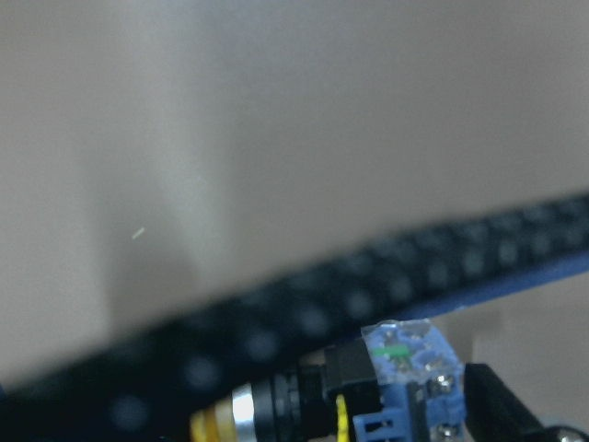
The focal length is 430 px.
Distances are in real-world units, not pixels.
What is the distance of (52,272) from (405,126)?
0.442ft

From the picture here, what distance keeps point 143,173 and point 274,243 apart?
5.2 centimetres

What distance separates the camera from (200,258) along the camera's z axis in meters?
0.153

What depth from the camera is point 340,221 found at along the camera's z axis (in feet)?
0.495

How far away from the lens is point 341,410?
0.386 feet

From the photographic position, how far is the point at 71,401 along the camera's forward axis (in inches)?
5.54

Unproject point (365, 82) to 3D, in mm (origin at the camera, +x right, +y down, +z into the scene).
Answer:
(23, -47, 143)

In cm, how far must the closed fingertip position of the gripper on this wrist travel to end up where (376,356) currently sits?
3.9

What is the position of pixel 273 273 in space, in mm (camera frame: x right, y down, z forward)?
(-8, 18, 153)

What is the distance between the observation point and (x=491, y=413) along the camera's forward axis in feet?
0.405

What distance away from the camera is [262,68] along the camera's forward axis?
0.468 feet

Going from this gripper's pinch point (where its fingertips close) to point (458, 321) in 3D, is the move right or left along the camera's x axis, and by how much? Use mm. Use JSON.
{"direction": "right", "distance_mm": 46}

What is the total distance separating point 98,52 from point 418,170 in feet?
0.376

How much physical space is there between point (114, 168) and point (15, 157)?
0.034 m

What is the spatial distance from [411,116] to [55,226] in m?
0.130

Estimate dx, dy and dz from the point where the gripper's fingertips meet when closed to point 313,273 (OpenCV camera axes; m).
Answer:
(-0.007, -0.039, -0.008)

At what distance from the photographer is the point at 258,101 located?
0.144 metres

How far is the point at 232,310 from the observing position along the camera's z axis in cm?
15.2

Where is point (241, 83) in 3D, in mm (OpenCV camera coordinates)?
(-19, -47, 143)

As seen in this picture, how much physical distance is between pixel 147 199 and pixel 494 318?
0.131 meters

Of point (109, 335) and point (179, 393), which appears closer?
point (179, 393)

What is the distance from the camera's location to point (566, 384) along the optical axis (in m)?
0.159
